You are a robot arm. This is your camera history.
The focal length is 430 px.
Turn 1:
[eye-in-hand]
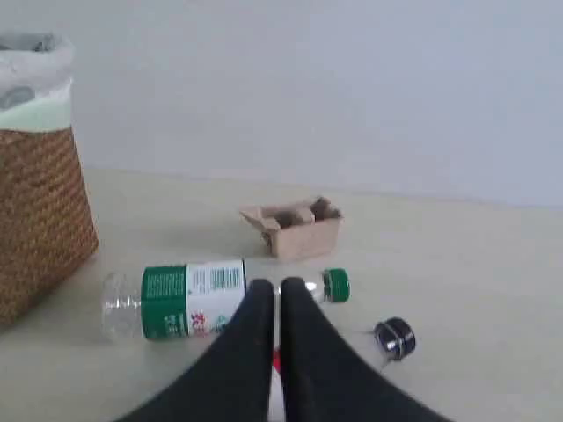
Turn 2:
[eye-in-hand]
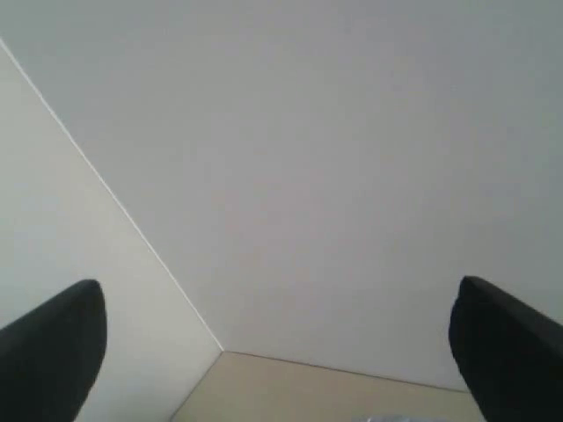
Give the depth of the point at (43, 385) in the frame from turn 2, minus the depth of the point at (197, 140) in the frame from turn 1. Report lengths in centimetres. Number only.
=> -61.4
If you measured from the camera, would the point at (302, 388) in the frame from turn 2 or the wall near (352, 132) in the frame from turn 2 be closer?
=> wall near (352, 132) in the frame from turn 2
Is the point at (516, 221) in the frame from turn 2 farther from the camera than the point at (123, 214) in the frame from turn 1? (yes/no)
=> No
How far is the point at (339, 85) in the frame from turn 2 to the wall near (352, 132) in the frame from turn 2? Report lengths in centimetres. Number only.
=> 4.7
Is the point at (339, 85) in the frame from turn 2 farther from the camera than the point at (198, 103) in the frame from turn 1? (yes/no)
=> No
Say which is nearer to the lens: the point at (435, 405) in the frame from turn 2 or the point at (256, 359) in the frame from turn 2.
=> point at (435, 405) in the frame from turn 2
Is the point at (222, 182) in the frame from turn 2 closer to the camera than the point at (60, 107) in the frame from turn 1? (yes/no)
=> No
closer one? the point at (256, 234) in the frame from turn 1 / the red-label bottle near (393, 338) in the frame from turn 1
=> red-label bottle near (393, 338) in the frame from turn 1
